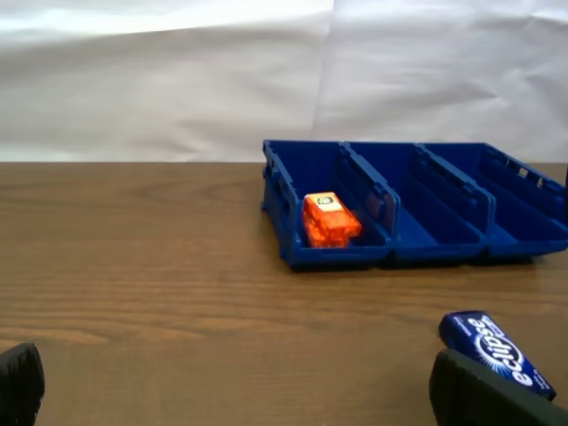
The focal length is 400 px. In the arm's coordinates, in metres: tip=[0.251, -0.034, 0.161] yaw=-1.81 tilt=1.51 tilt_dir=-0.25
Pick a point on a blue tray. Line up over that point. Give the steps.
Blue tray: pixel (423, 248)
Spot straight below the gripper: below the picture
Gap right in the picture ≈ 0.180 m
Gap up in the picture ≈ 0.265 m
Picture right, in the arm's axes = (cos(yaw), sin(yaw)) = (cos(-1.81), sin(-1.81)) = (-0.237, -0.972)
Picture up, in the arm's axes = (-sin(yaw), cos(yaw)) = (0.972, -0.237)
Move = gap right · picture right + gap up · picture up = 0.180 · (-0.237, -0.972) + 0.265 · (0.972, -0.237) = (0.215, -0.238) m
Target = tip + move = (0.251, -0.034) + (0.215, -0.238) = (0.466, -0.272) m
Length of the move = √(0.215² + (-0.238)²) = 0.321 m
Lined up before the move (within 0.02 m)? 0.321 ≥ 0.02, so no
